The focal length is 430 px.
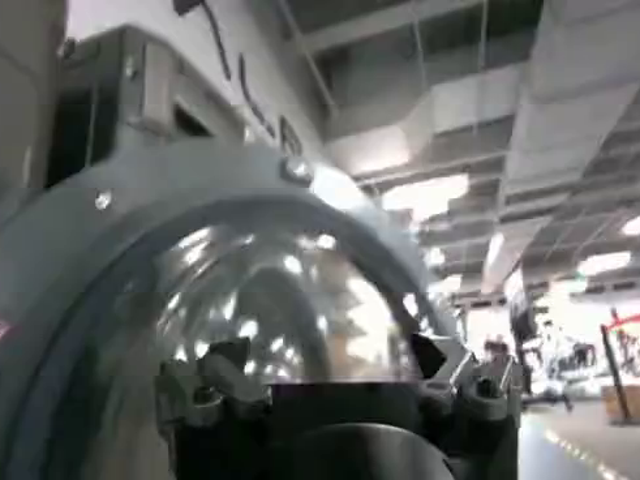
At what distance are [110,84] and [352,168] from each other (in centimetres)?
595.9

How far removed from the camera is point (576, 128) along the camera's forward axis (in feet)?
18.09

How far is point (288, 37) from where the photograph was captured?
4.50 meters

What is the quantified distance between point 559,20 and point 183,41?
329.3cm

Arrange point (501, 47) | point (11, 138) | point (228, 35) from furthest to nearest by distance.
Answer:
1. point (501, 47)
2. point (228, 35)
3. point (11, 138)

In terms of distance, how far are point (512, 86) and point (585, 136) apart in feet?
4.18

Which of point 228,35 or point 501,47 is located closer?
point 228,35

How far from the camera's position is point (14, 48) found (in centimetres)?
34.1

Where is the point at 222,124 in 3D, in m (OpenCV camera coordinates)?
(-0.154, -0.181, 0.678)

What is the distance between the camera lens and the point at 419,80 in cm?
537.7

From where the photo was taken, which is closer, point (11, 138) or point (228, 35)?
point (11, 138)

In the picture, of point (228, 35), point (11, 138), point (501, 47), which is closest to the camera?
point (11, 138)

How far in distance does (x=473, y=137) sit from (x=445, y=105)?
41.06 inches

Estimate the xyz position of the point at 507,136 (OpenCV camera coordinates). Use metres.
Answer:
(2.735, -1.508, 6.301)

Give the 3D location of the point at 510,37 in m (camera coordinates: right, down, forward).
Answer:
(2.247, -2.392, 5.105)

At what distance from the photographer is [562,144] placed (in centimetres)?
585.9

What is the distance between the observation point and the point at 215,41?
2.80 metres

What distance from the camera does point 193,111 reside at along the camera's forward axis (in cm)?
60.4

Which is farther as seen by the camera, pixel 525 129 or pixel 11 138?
pixel 525 129

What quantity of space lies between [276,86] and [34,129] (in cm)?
388.4

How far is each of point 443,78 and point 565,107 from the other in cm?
144.0

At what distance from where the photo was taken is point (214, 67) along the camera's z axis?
270.0cm

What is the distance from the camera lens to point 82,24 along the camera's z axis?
159.0 centimetres
